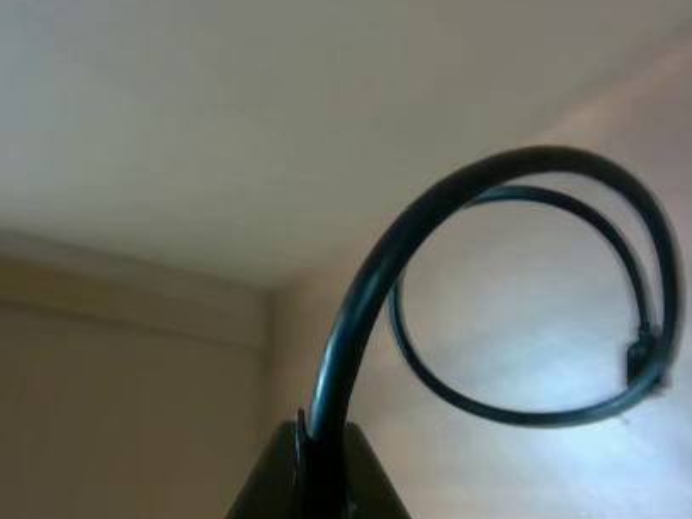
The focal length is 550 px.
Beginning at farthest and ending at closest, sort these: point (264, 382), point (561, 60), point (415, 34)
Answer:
point (264, 382), point (561, 60), point (415, 34)

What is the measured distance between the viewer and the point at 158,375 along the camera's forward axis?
870 millimetres

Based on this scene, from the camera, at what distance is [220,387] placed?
0.919 m

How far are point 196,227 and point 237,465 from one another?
1.299ft

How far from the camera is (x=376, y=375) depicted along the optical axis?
0.700 metres

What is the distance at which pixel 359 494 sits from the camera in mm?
67

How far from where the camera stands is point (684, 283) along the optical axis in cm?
42.7

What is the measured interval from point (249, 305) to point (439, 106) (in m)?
0.557

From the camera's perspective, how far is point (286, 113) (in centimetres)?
55.8

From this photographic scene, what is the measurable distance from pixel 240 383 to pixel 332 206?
381mm

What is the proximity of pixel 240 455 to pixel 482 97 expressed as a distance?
2.202 ft

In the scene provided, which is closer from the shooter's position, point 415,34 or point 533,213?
point 415,34

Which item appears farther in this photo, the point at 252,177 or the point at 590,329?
the point at 252,177

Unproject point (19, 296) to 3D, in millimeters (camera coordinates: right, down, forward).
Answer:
(-485, 56, 793)

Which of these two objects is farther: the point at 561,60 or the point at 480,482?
the point at 480,482

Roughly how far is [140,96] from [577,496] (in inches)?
20.94

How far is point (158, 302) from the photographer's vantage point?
899 mm

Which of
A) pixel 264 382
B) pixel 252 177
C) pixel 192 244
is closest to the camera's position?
pixel 252 177

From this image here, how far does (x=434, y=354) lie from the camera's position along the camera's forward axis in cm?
62.6

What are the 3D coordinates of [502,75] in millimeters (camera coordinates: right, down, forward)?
(145, -171, 514)

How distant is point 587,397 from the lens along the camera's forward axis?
0.469 meters

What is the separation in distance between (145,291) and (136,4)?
1.818ft

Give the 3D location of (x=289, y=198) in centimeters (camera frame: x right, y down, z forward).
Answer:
(-7.4, -8.0, 72.0)
